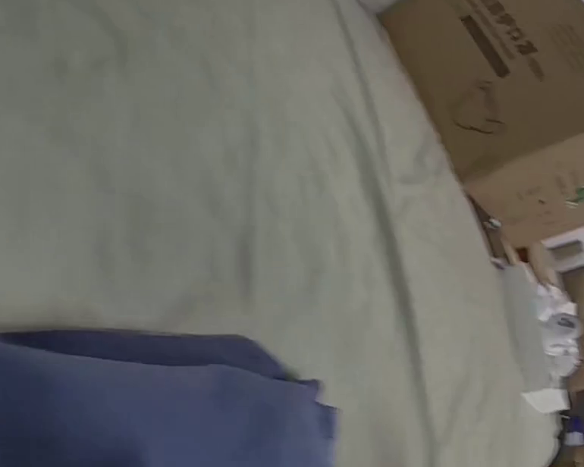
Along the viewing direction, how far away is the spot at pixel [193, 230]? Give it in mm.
237 mm
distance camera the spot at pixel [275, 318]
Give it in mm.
256 mm
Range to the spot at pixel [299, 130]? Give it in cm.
39.6 cm
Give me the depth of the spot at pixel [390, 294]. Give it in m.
0.390 m
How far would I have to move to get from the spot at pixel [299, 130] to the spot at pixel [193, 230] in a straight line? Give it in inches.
7.6 in
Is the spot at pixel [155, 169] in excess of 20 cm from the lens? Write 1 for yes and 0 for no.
1
